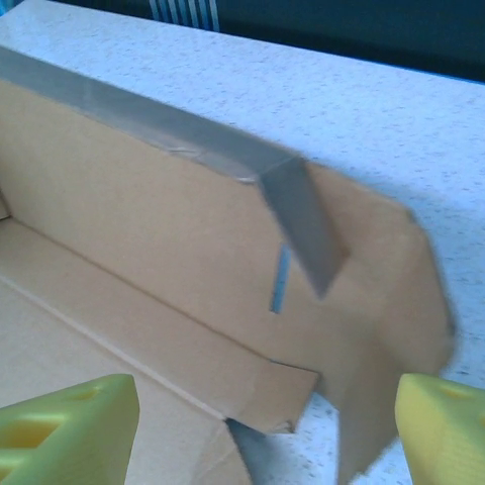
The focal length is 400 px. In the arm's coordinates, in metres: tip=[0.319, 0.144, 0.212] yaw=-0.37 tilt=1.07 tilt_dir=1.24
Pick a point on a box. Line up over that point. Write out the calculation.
Box: at (122, 222)
Spot straight below the gripper: (286, 474)
Offset right in the picture ~ -0.107 m
Offset up in the picture ~ 0.148 m
Picture right, in the arm's axes = (cos(yaw), sin(yaw)) = (cos(-0.37), sin(-0.37)) = (0.932, -0.362)
Picture up, in the arm's axes = (-sin(yaw), cos(yaw)) = (0.362, 0.932)
Move = offset right * picture right + offset up * picture up = -0.107 * (0.932, -0.362) + 0.148 * (0.362, 0.932) = (-0.046, 0.177) m
Target = tip + move = (0.319, 0.144) + (-0.046, 0.177) = (0.273, 0.321) m
Length of the move = sqrt((-0.046)**2 + 0.177**2) = 0.183 m
Already lined up (within 0.02 m)? 0.183 >= 0.02, so no
